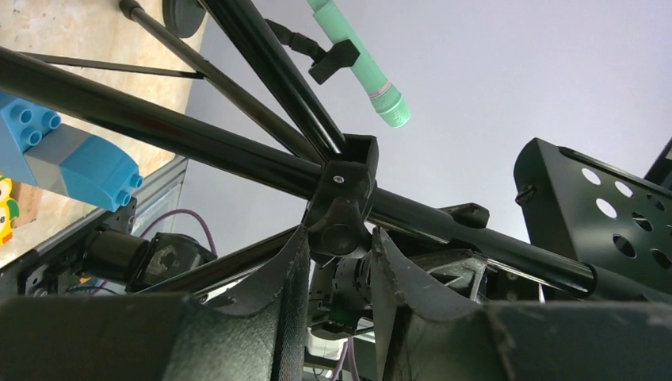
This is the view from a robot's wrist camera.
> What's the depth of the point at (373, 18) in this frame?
It's about 0.623 meters away.
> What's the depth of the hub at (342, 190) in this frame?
It's about 0.146 meters away.
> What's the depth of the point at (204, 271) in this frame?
It's about 0.158 meters away.
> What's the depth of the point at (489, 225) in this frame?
It's about 0.781 meters away.
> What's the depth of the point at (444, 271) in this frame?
It's about 0.189 meters away.
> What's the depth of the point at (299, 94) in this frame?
It's about 0.131 meters away.
